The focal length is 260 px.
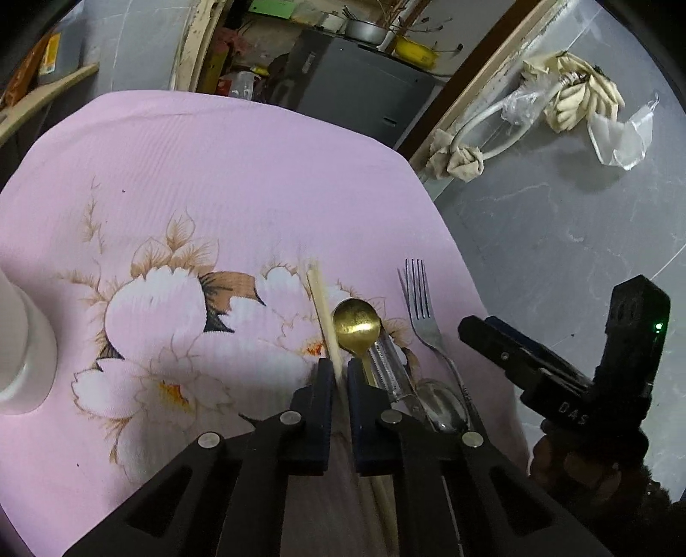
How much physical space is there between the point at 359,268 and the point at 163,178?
0.15 m

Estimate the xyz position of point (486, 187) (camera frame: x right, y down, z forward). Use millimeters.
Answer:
(434, -327, 637)

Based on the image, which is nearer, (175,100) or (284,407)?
(284,407)

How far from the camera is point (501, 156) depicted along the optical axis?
1.884 feet

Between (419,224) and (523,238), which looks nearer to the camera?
(419,224)

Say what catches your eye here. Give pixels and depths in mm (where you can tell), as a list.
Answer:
- worktop (240,180): 163 mm
- pale wooden chopsticks (323,309): 142 mm
- steel spoon (442,403): 143 mm
- steel fork (422,313): 182 mm
- white cylindrical holder (24,356)
- gold-bowled spoon (357,327): 135 mm

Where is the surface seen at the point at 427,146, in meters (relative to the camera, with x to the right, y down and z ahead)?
(0.264, -0.454, 0.663)

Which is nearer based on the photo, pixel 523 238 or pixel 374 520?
pixel 374 520

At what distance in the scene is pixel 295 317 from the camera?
13.3 cm

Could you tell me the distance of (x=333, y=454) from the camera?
102 mm

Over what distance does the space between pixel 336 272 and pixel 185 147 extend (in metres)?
0.15

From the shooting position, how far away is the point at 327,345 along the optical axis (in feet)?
0.44

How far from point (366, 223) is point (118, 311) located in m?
0.18

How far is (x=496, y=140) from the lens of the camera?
547mm

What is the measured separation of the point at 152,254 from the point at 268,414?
0.10 m

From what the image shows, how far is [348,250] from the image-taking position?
0.584 ft

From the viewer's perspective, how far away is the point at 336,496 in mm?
91

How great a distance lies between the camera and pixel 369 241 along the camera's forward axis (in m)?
0.20
